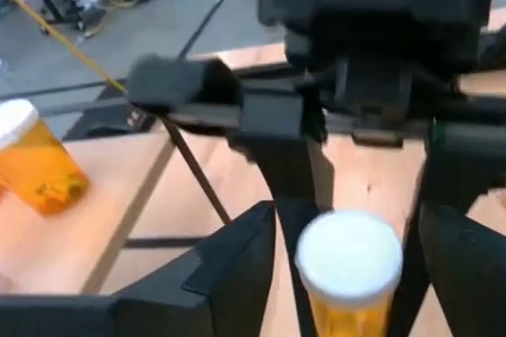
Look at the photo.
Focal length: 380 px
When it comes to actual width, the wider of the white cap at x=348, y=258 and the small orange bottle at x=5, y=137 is the small orange bottle.
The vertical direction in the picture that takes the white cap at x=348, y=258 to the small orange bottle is up.
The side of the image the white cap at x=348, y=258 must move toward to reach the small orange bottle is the left.
